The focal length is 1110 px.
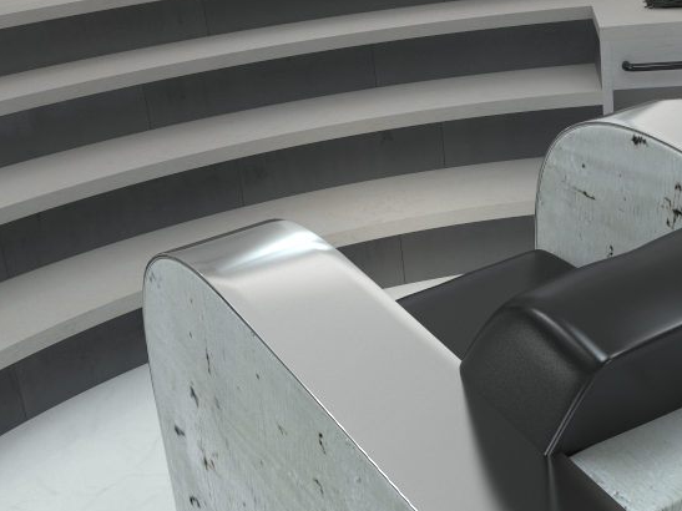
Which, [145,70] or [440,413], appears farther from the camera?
[145,70]

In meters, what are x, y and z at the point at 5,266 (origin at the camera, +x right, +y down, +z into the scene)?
(-0.79, 0.02, 2.63)

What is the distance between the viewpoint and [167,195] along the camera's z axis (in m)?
2.84

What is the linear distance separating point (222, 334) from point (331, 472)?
0.73ft

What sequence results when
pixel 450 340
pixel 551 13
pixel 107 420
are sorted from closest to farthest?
1. pixel 450 340
2. pixel 107 420
3. pixel 551 13

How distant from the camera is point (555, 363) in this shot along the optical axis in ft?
3.01

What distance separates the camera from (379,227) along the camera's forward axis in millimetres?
2700

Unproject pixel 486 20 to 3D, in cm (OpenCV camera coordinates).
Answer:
(43, -70, 324)

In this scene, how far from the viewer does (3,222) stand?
2.61m

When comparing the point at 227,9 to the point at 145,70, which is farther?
the point at 227,9

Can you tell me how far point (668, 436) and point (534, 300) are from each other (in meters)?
0.20

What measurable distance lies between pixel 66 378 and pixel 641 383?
169 centimetres

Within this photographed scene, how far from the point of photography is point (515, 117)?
3.00 meters

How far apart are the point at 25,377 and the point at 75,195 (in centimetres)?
55

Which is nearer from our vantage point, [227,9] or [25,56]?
[25,56]

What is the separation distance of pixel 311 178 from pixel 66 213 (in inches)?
25.8

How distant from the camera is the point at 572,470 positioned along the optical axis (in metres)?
0.96

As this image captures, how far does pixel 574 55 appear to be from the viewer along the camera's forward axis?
3264mm

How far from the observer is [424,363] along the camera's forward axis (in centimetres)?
107

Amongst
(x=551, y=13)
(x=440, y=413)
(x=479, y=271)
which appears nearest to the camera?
(x=440, y=413)

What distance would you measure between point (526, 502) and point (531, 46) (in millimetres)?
2520

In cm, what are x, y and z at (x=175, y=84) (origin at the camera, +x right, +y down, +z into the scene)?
(-47, -49, 312)

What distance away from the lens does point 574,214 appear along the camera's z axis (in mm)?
1677
